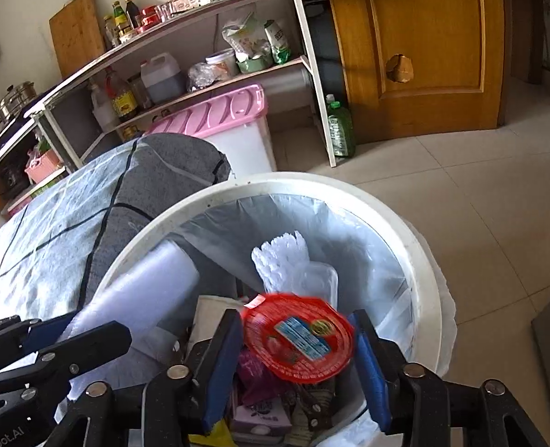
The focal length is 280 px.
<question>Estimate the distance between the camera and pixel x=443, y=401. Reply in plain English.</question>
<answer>The image puts pixel x=443, y=401 at a depth of 2.1 in.</answer>
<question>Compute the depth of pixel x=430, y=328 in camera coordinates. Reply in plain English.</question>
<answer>Judging by eye, pixel x=430, y=328 is 4.4 in from the camera.</answer>
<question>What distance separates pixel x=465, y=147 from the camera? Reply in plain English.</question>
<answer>The camera sees pixel x=465, y=147 at a depth of 38.9 in.</answer>
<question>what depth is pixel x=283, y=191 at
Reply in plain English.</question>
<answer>The distance from the camera to pixel x=283, y=191 is 9.1 in.</answer>
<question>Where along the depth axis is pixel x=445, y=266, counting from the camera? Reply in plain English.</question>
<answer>The camera is separated from pixel x=445, y=266 by 26.1 in.</answer>
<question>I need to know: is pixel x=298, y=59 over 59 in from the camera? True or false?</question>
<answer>False.</answer>
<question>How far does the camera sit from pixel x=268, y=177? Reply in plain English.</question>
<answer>Relative to the camera, pixel x=268, y=177 sits at a depth of 9.2 in.</answer>
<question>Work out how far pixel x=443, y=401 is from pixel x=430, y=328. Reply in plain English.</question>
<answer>A string stretched from pixel x=443, y=401 to pixel x=430, y=328 would measure 2.5 in.</answer>
